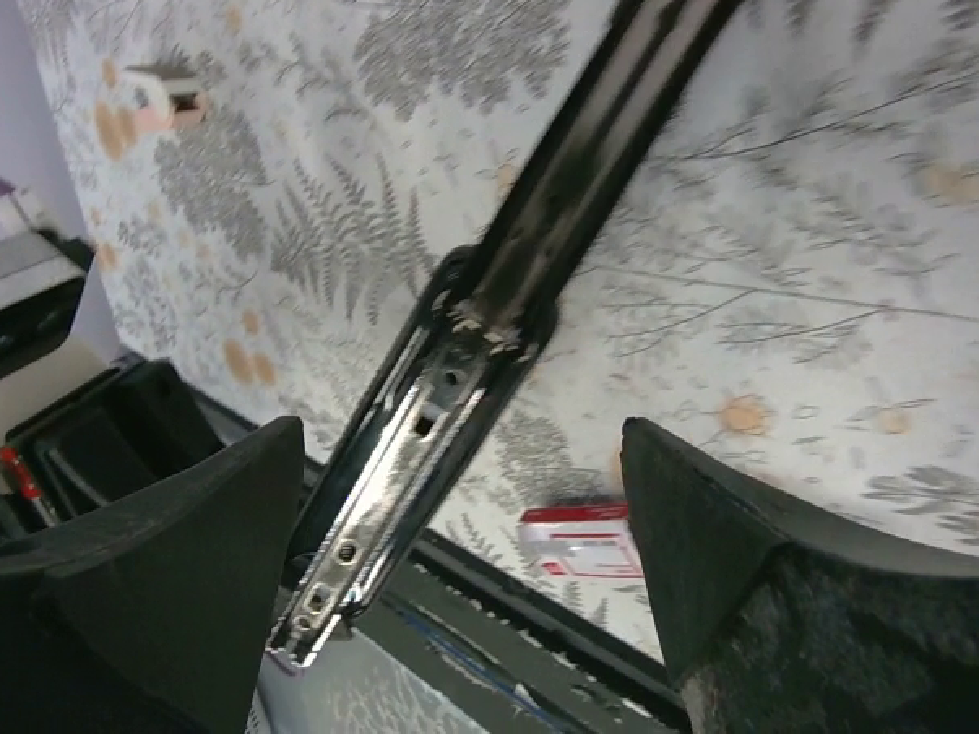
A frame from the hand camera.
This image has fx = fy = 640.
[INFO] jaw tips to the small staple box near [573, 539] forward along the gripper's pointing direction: 4.3 cm.
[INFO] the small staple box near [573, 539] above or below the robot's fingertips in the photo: Below.
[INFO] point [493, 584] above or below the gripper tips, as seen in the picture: Below.
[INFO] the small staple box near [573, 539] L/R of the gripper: Right.
